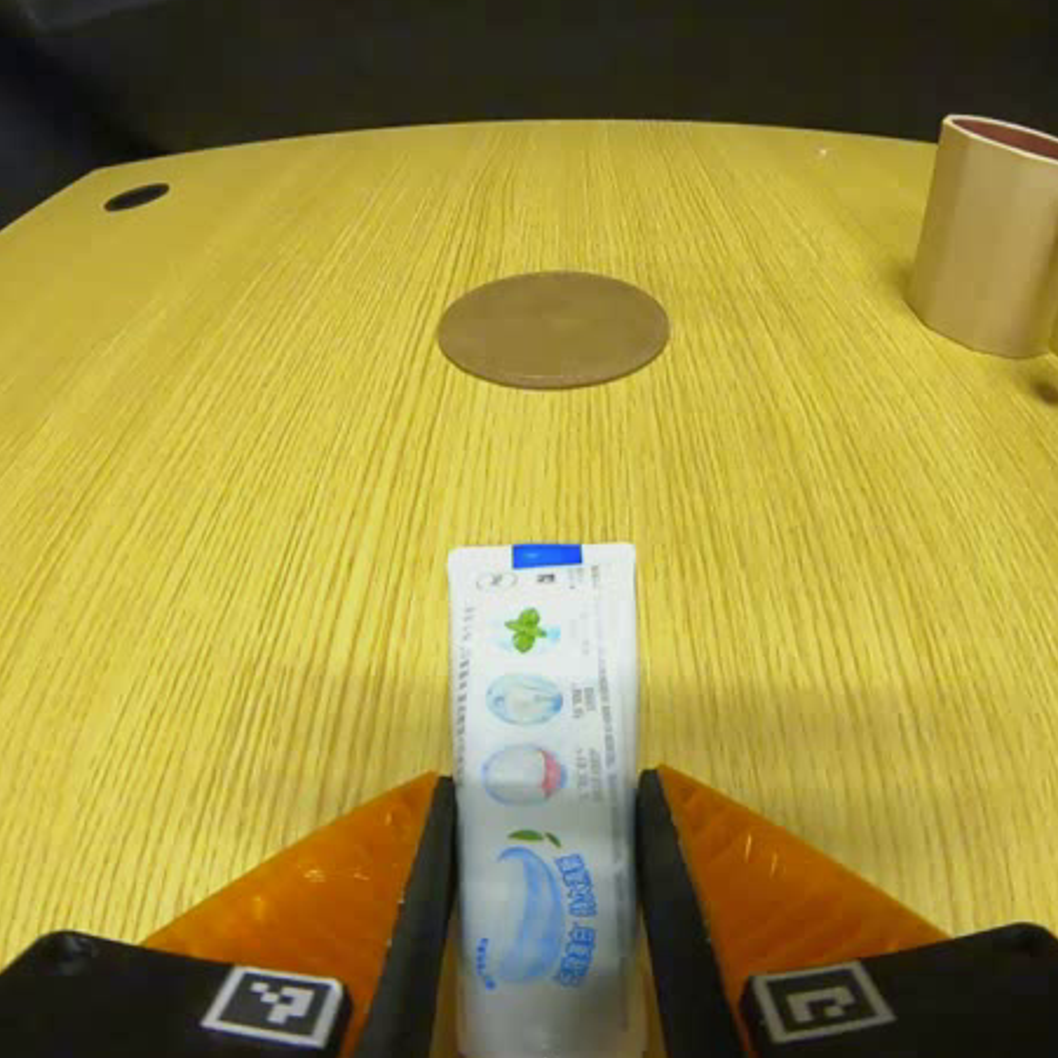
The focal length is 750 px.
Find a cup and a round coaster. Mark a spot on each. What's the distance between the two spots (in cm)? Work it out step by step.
Cup: pixel (1023, 238), depth ≈ 22.7 cm
Round coaster: pixel (554, 324), depth ≈ 29.4 cm
Gap across the image ≈ 17.9 cm
Depth gap = 29.4 − 22.7 = 6.7 cm
Total distance = √(gap across the image² + depth gap²) = √(17.9² + 6.7²) = 19.1 cm
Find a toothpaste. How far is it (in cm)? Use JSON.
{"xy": [554, 970], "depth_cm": 10.8}
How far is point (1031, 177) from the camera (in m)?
0.208
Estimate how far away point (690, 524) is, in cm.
21.1
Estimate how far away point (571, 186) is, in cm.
42.6
